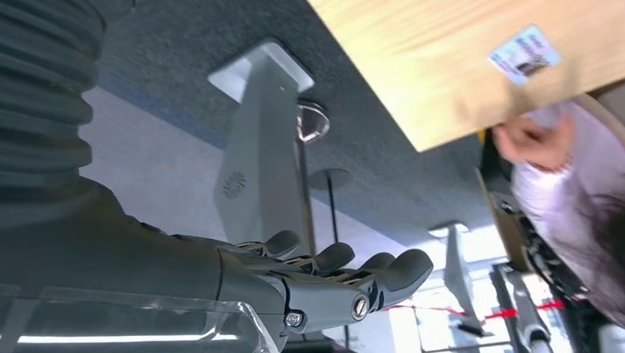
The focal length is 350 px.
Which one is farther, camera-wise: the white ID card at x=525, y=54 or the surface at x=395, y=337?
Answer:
surface at x=395, y=337
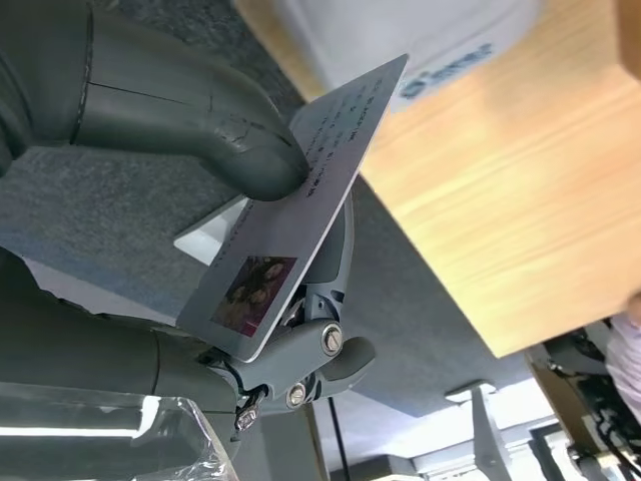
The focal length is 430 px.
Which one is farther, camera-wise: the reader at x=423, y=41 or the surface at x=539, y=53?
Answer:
surface at x=539, y=53
